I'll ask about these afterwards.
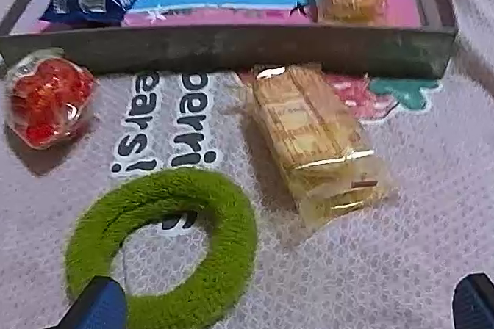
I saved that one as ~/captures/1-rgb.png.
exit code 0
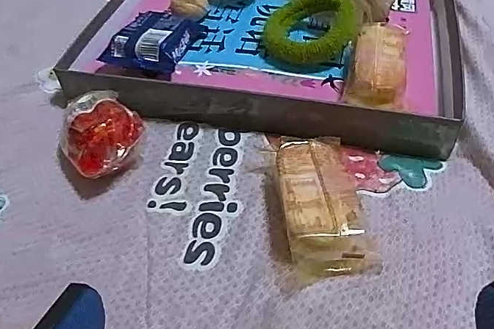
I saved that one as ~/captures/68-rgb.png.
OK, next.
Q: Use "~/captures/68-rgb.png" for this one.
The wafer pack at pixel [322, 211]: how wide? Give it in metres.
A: 0.042 meters
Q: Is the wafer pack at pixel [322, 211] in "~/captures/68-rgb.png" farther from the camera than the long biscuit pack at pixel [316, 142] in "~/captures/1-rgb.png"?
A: yes
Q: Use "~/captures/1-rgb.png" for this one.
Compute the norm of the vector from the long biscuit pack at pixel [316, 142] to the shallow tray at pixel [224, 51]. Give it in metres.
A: 0.104 meters
